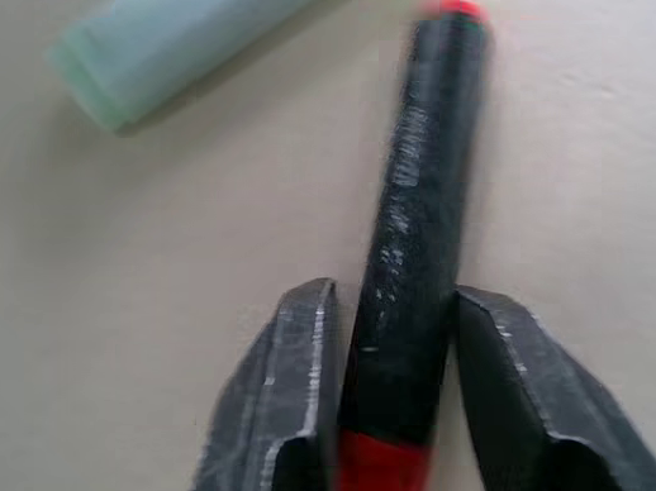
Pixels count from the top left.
At which pixel can you see the red marker, and how far away, in cm?
x=414, y=217, 9.1 cm
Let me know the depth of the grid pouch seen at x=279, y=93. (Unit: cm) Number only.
Not found.
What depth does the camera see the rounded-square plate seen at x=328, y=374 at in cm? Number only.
Not in view.
